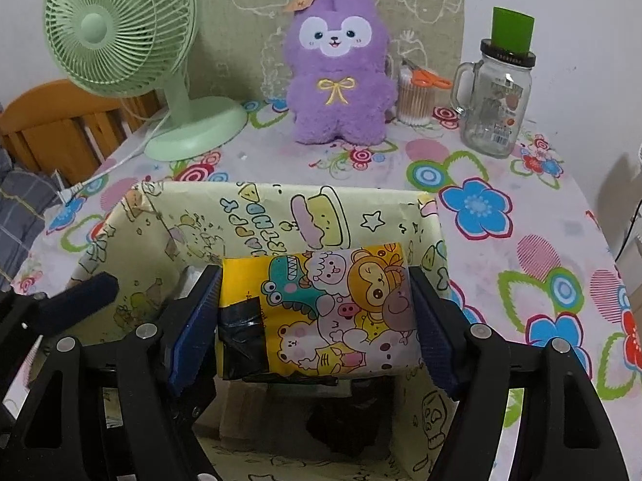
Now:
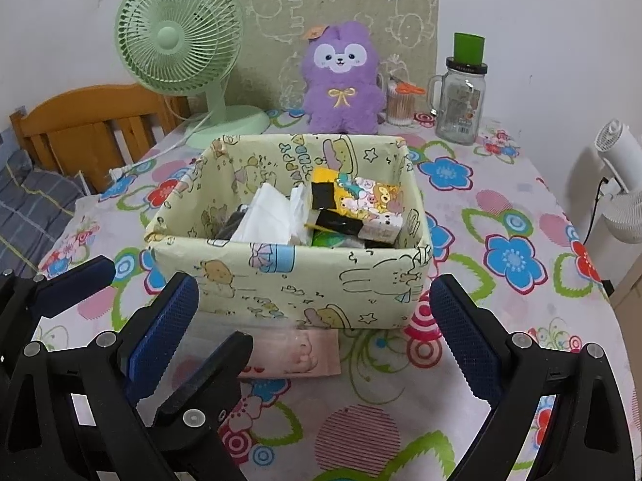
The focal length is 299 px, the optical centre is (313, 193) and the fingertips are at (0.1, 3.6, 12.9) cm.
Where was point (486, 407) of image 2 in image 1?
out of view
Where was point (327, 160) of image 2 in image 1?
[300, 225]
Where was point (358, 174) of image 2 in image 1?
[351, 246]
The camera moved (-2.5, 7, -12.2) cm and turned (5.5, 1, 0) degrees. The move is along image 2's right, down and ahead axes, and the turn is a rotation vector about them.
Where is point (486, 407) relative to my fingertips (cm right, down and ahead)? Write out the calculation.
In image 1: out of view, so can't triangulate
Depth by eye ≈ 15.0 cm
Right of the camera ≈ 12.8 cm
Down from the camera ≈ 15.8 cm
Offset = (right, down, depth) − fingertips = (12.8, 15.8, 15.0) − (0.1, 3.6, 12.9) = (12.7, 12.2, 2.1) cm
Is that point where the fingertips would close? no
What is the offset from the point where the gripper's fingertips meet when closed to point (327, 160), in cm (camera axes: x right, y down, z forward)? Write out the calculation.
In image 1: (300, 225)
Lens distortion: small
Corrected for the turn = (300, 225) rotated by (-5.5, -1, 0) degrees = (295, 254)
Shift in y = 254 − 160 = 94 px
Pixels from centre = 254 − 193 = 61 px
Depth = (focal length × move down − pixels from centre × move ahead) / shift = (299 × 7 − 61 × (-12.2)) / 94 = (2093 − (-744.2)) / 94 = 2837.2 / 94 = 30.2 cm
Right of the camera = (x − centre x) × depth / focal length = (327 − 313) × 30.2 / 299 = 1.4 cm
Down from the camera = (y − centre y) × depth / focal length = (160 − 193) × 30.2 / 299 = -3.3 cm
Offset = (right, down, depth) − fingertips = (1.4, -3.3, 30.2) − (0.1, 3.6, 12.9) = (1.3, -6.9, 17.3) cm
Is that point where the fingertips would close? no
